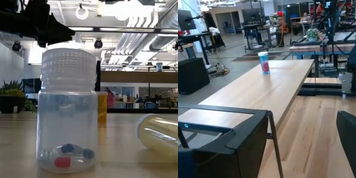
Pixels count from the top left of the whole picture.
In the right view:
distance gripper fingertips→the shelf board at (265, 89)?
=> approx. 264 millimeters
